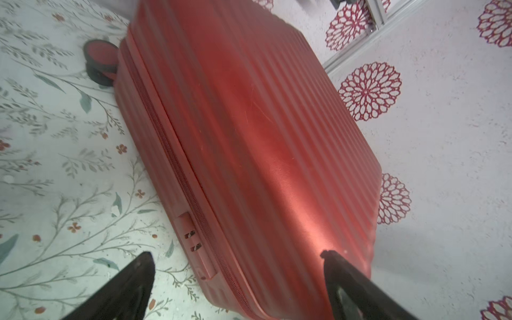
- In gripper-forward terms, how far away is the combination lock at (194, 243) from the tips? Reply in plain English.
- The combination lock at (194, 243) lies ahead of the gripper tips, along the gripper axis, by 96 millimeters.
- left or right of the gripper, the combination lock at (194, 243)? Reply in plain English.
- Compared with the jaws, the combination lock at (194, 243) is off to the left.
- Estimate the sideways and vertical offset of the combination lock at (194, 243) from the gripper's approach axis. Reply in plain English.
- The sideways and vertical offset from the gripper's axis to the combination lock at (194, 243) is 63 millimeters left and 106 millimeters down.
